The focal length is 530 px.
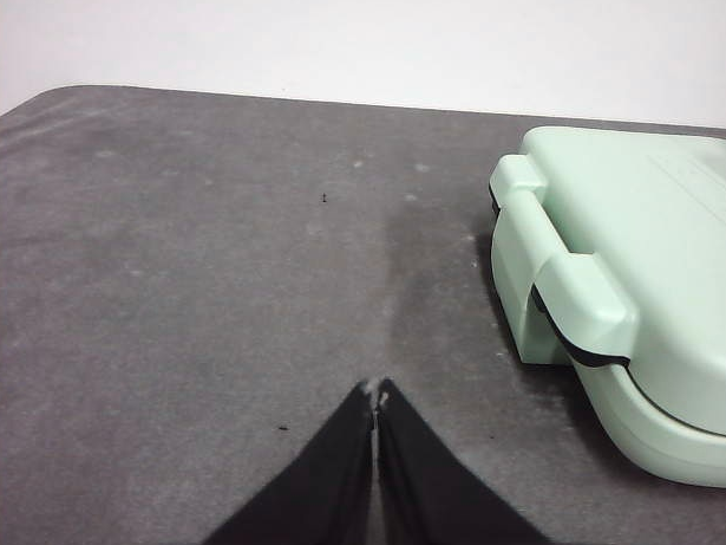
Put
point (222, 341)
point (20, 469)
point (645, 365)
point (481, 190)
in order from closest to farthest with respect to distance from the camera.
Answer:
point (645, 365)
point (20, 469)
point (222, 341)
point (481, 190)

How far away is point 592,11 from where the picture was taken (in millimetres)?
624

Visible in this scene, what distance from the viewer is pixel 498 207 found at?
33.2 cm

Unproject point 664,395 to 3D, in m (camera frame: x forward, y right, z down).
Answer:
(0.198, 0.112, 0.046)

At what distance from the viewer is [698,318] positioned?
0.655 feet

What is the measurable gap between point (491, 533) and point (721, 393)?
6.28 inches

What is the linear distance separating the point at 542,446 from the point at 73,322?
0.854 feet

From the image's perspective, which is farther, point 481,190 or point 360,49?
point 360,49

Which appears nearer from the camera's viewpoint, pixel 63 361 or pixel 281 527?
pixel 281 527

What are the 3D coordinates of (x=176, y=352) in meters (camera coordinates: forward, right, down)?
(0.293, -0.101, 0.043)

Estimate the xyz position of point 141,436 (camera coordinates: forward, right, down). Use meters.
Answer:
(0.248, -0.101, 0.075)

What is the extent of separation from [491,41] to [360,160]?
0.25 metres

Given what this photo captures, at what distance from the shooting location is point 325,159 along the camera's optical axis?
53.0cm

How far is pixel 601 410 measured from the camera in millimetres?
235

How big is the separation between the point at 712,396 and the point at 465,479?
0.15m

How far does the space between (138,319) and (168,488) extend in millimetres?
118

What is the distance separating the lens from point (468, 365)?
29.8 centimetres

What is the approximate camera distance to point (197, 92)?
67.8 centimetres

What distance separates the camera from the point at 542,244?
270mm

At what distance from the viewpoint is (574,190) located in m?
0.29

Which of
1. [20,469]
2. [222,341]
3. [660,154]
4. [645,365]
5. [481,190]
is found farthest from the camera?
[481,190]

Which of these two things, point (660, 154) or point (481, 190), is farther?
point (481, 190)

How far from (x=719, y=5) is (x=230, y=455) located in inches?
28.57
